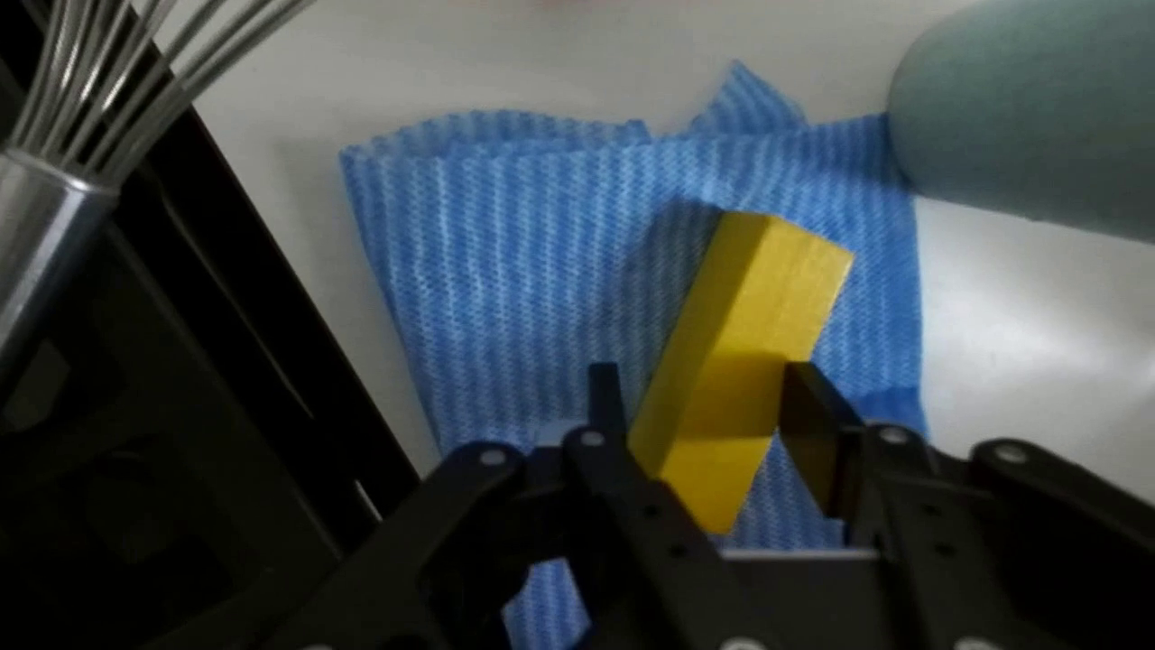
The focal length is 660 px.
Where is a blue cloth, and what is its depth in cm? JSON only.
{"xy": [505, 289], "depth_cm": 16.8}
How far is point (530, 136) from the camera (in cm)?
16.4
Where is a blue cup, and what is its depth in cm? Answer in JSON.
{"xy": [1038, 118], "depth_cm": 13.9}
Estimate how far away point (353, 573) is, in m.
0.090
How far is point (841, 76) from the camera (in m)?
0.191
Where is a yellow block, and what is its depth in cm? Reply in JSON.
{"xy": [740, 361], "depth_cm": 16.6}
